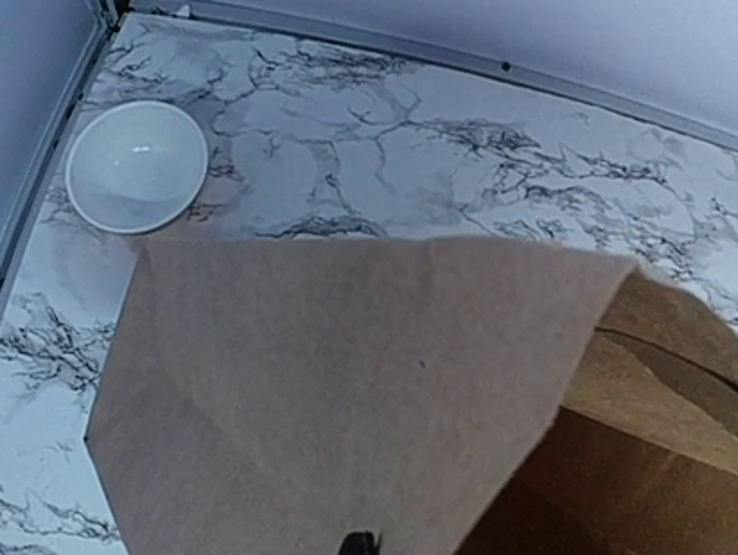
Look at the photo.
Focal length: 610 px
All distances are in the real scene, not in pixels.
As the crow flies, the spot at x=275, y=2 to the spot at x=193, y=2 is 3.5 in.
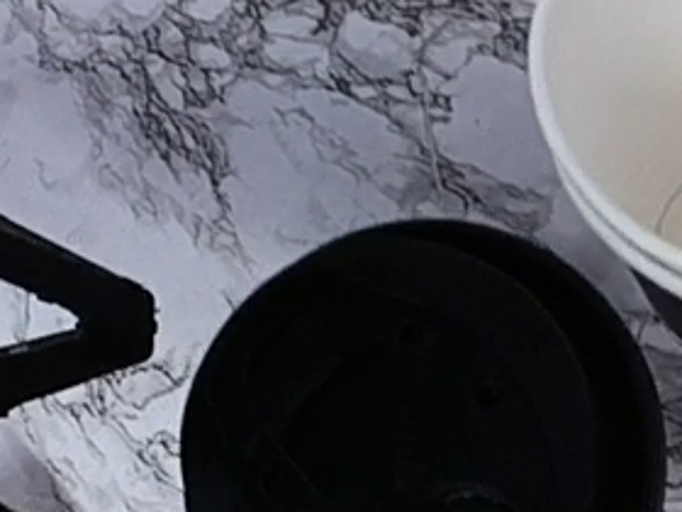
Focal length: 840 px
As the crow flies, the spot at x=507, y=98 to the spot at x=671, y=232 is 3.4 in.
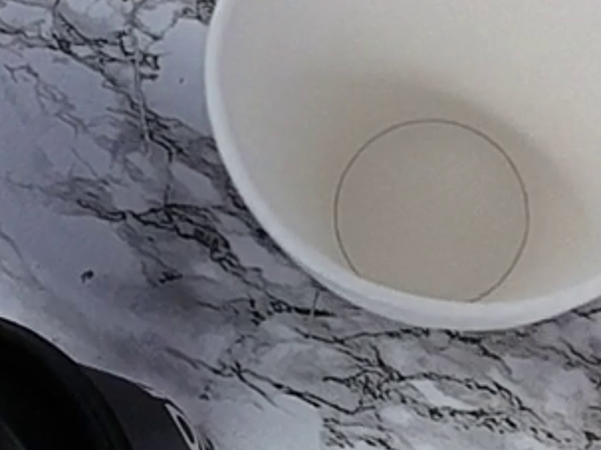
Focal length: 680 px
As the crow flies, the spot at x=28, y=225 to the spot at x=284, y=117 is 6.1 in.
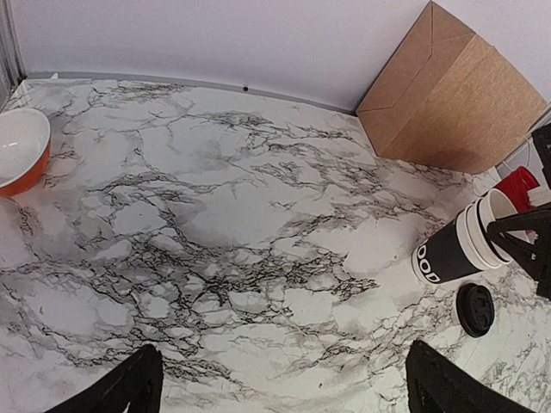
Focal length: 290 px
As the crow flies, the spot at x=53, y=95 to the spot at x=323, y=39 is 17.1 in.
